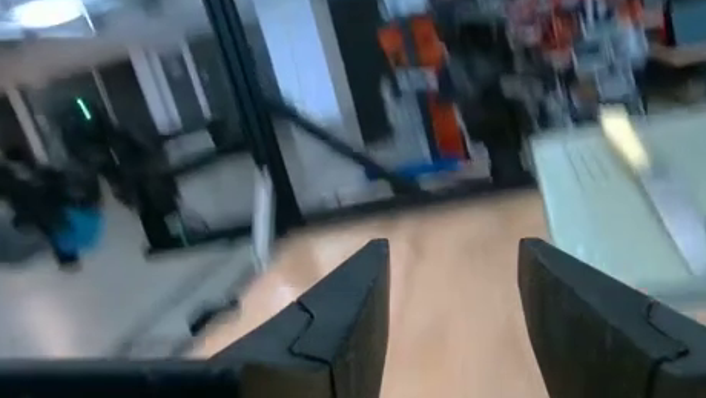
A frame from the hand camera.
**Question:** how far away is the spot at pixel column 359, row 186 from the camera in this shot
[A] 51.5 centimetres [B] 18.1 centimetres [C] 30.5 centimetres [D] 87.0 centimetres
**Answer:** [D] 87.0 centimetres

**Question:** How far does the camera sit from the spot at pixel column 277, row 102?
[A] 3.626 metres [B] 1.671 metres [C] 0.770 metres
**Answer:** [C] 0.770 metres

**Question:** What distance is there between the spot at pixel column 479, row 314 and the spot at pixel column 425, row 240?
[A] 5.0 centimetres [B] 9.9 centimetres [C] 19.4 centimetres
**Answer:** [C] 19.4 centimetres

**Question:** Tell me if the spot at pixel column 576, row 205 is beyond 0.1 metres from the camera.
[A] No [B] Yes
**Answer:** [B] Yes

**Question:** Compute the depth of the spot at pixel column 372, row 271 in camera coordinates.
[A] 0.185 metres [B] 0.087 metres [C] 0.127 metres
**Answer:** [B] 0.087 metres

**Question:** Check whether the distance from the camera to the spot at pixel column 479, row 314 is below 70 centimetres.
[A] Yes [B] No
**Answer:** [A] Yes

